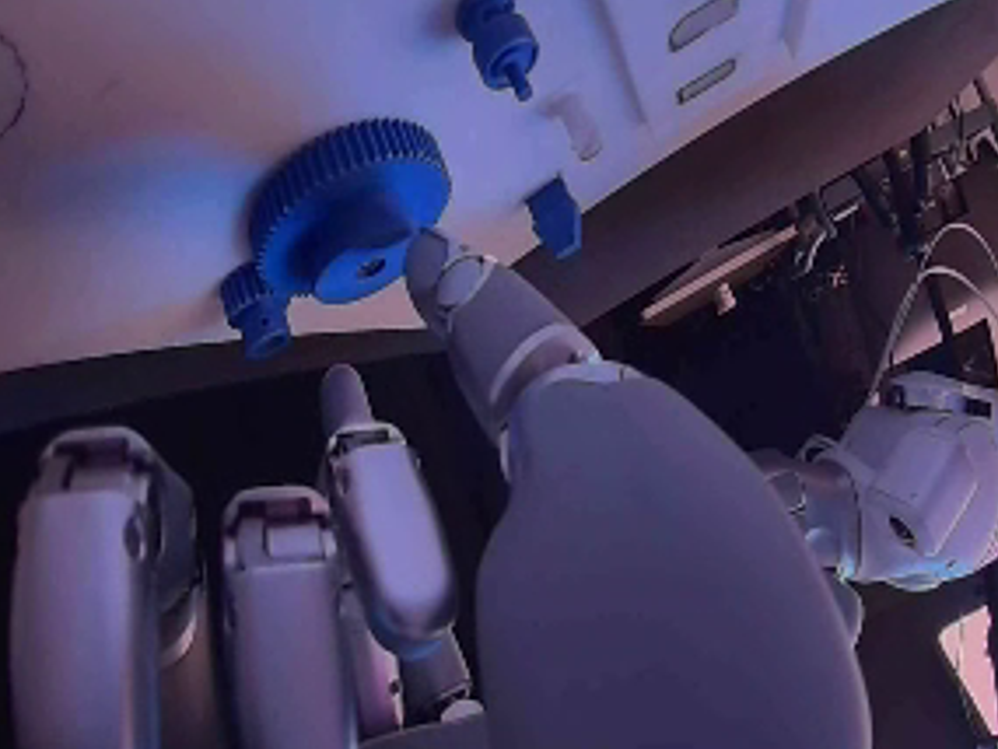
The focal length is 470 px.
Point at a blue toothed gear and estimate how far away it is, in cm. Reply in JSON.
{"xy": [337, 218], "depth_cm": 11.4}
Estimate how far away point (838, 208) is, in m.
1.11
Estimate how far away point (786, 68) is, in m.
0.16
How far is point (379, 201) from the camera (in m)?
0.12
